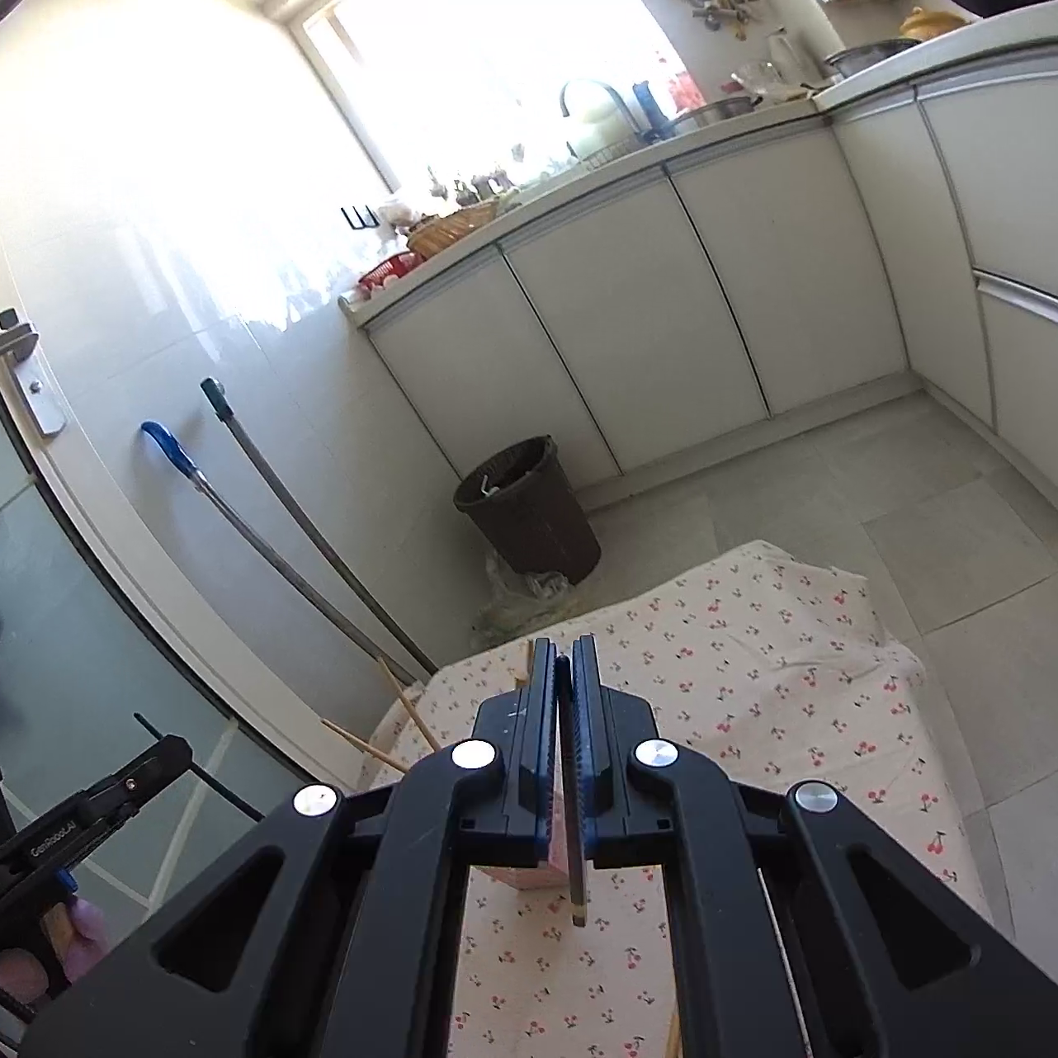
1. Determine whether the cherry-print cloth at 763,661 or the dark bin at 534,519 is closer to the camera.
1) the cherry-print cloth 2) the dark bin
1
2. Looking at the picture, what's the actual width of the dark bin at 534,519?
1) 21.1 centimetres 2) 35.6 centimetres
1
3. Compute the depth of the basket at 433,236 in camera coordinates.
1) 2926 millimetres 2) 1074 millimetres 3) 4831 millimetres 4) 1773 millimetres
2
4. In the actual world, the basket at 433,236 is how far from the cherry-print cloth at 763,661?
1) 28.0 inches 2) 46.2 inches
2
